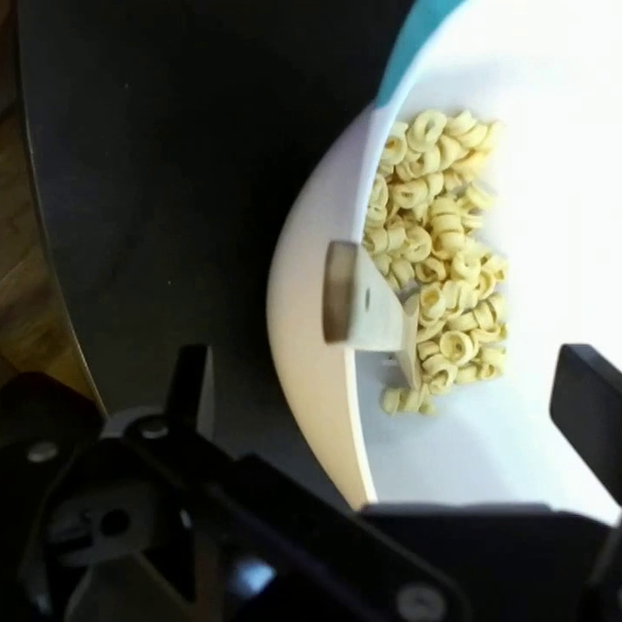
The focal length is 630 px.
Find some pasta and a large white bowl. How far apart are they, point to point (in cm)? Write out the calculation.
Pasta: at (431, 201), depth: about 38.1 cm
Large white bowl: at (619, 225), depth: about 37.0 cm
Gap in the image plane: about 10.8 cm
Depth gap = 38.1 - 37.0 = 1.1 cm
Distance = sqrt(gap in the image plane^2 + depth gap^2) = sqrt(10.8^2 + 1.1^2) = 10.9 cm
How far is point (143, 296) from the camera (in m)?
0.330
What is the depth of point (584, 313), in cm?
39.2
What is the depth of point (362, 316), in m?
0.154
